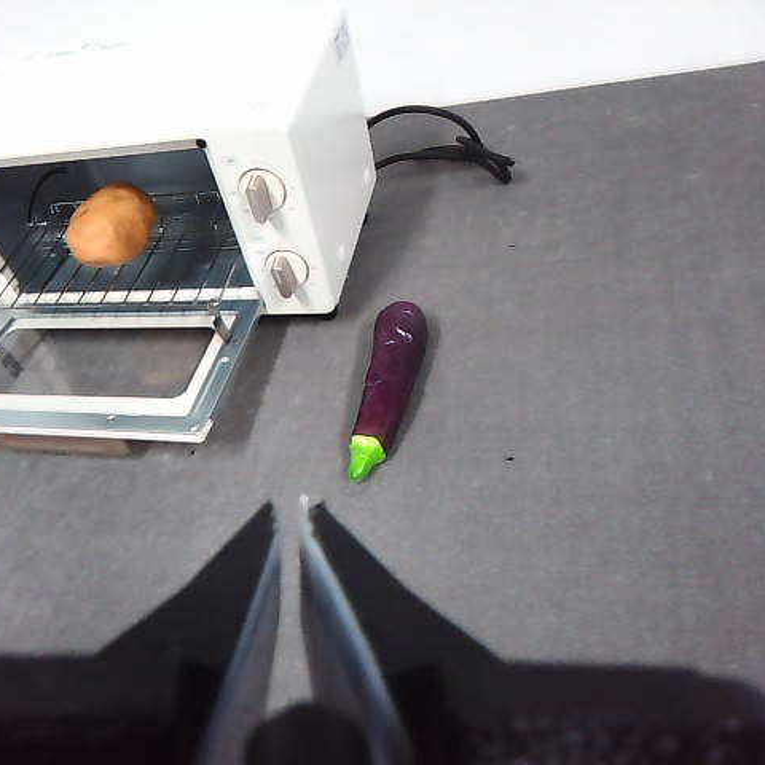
Ignoring how they appear in the image, which is smaller: the oven at (238, 126) or the eggplant at (400, 327)? the eggplant
The eggplant at (400, 327) stays put; if you carried the oven at (238, 126) there, would you move it right or left across the image? right
